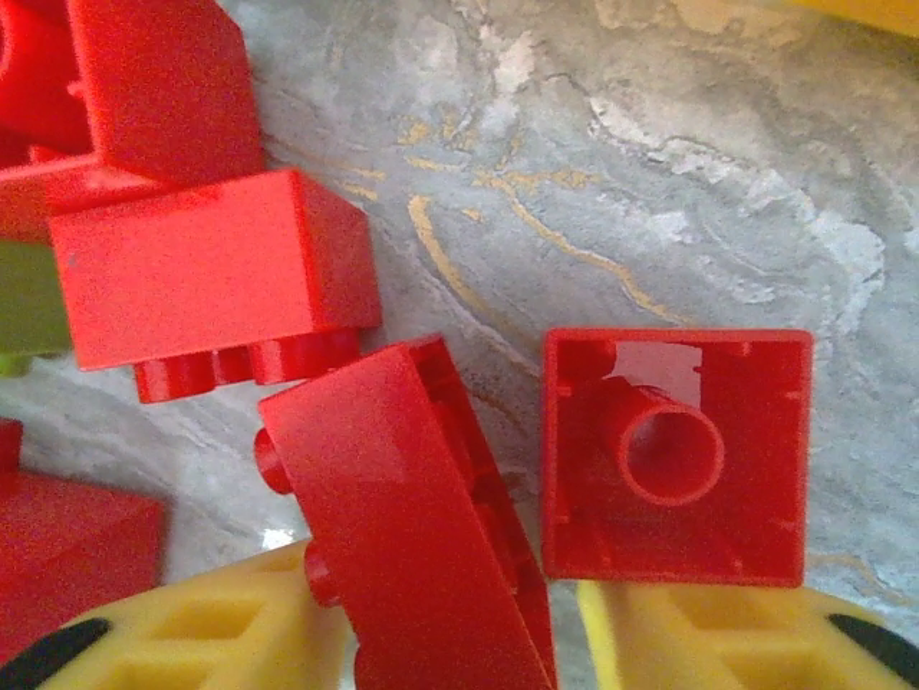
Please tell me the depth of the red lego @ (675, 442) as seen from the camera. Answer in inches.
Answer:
2.9in
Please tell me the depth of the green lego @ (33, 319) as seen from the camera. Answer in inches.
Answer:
3.5in
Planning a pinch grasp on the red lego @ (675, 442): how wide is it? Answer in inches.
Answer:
1.2in
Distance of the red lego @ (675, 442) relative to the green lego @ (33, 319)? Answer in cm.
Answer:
10.0cm
